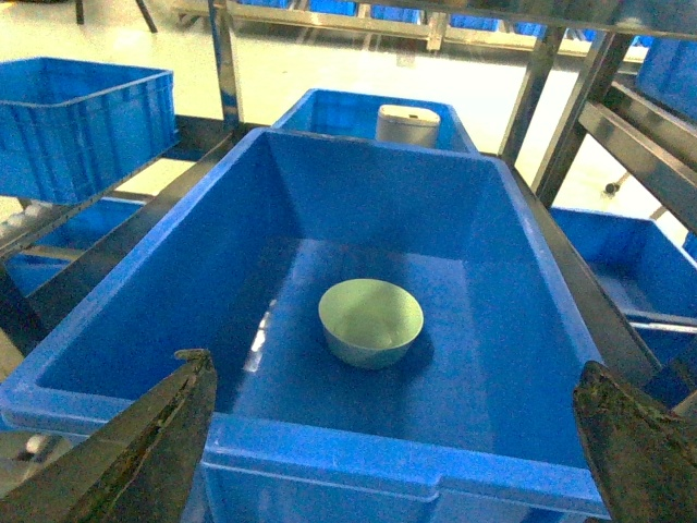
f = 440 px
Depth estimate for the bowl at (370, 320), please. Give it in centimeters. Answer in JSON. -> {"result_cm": 55.0}
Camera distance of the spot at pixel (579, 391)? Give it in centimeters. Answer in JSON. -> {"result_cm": 9.9}
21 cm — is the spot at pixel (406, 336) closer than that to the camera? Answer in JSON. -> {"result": false}
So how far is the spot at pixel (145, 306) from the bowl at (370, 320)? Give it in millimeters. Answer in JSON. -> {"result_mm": 284}
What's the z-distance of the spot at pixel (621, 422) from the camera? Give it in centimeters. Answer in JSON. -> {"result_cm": 8.3}
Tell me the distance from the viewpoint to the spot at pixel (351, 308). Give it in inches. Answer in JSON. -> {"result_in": 21.6}
